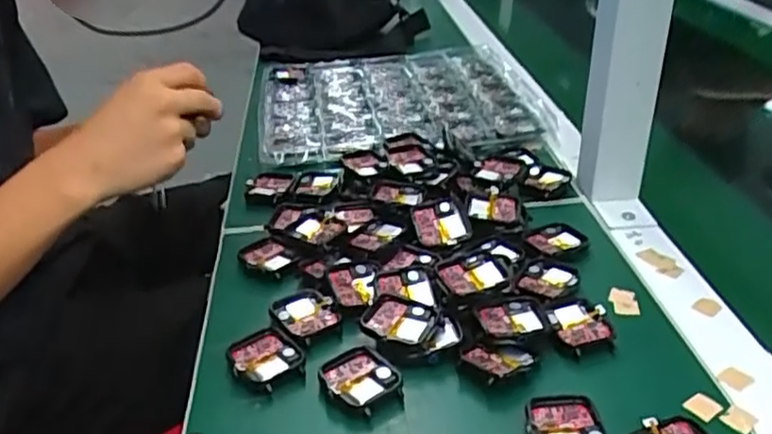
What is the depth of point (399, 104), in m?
0.725
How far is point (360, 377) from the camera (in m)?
0.392
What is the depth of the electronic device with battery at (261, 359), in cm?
41.5
